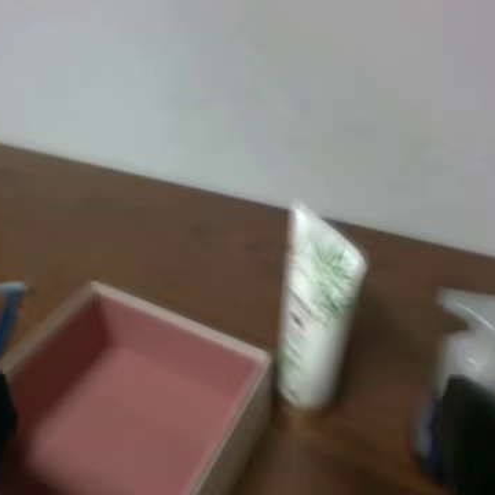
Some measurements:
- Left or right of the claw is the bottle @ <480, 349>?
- Right
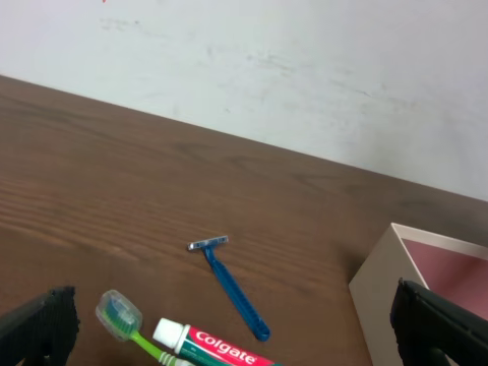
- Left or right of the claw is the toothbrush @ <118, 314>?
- Left
